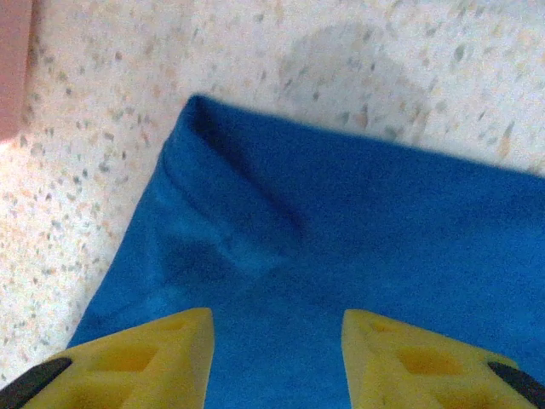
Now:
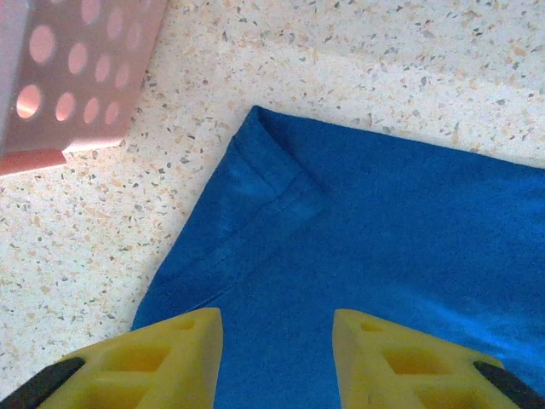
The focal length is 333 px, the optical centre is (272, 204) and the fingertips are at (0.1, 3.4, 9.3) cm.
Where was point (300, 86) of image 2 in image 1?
[256, 62]
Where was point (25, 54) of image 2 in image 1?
out of view
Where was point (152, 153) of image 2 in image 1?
[62, 157]
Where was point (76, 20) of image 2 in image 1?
out of view
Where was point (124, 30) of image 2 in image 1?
out of view
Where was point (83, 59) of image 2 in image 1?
out of view
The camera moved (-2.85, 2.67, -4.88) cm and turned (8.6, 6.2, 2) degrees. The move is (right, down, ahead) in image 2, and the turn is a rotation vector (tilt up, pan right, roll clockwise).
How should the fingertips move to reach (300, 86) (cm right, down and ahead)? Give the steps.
In image 1: (256, 62)
Lens distortion: small
With the camera's turn undone = (256, 62) rotated by (-8.6, -6.2, -2) degrees = (217, 118)
Shift in x = 217 - 300 = -83 px
Pixels from centre = 217 - 272 = -55 px
Depth = (focal length · move right - pixels from centre · move ahead) / shift = (333 · (-2.85) - (-55) · (-4.88)) / (-83) = (-949.05 - 268.4) / (-83) = -1217.45 / (-83) = 14.7 cm
Right of the camera = (x - centre x) · depth / focal length = (300 - 272) · 14.7 / 333 = 1.2 cm
Down from the camera = (y - centre y) · depth / focal length = (86 - 204) · 14.7 / 333 = -5.2 cm
Offset = (right, down, depth) - fingertips = (1.2, -5.2, 14.7) - (0.1, 3.4, 9.3) = (1.1, -8.6, 5.4) cm
Between the fingers? no
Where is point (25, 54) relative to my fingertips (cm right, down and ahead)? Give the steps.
In image 1: out of view, so can't triangulate
Depth ≈ 7.5 cm
Right of the camera = (x - centre x) · depth / focal length = (25 - 272) · 7.5 / 333 = -5.6 cm
Down from the camera = (y - centre y) · depth / focal length = (54 - 204) · 7.5 / 333 = -3.4 cm
Offset = (right, down, depth) - fingertips = (-5.6, -3.4, 7.5) - (0.1, 3.4, 9.3) = (-5.7, -6.8, -1.8) cm
Between the fingers? no
